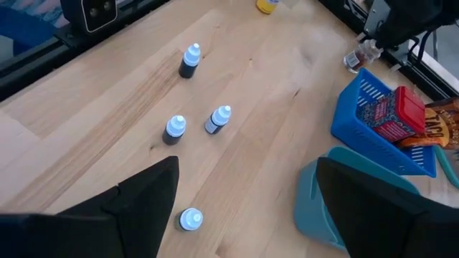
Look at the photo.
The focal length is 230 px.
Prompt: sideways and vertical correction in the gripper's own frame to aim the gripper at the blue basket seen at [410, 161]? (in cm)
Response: Right: 23.2 centimetres and down: 9.5 centimetres.

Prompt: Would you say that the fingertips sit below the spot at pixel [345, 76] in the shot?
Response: Yes.

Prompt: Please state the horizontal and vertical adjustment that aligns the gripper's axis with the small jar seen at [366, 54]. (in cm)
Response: Right: 23.6 centimetres and up: 3.3 centimetres.

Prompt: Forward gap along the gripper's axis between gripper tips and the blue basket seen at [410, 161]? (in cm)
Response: Approximately 17.7 centimetres.

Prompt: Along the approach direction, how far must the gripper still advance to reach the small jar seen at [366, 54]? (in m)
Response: Approximately 0.340 metres.

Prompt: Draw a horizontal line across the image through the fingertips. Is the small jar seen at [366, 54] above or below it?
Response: Above.

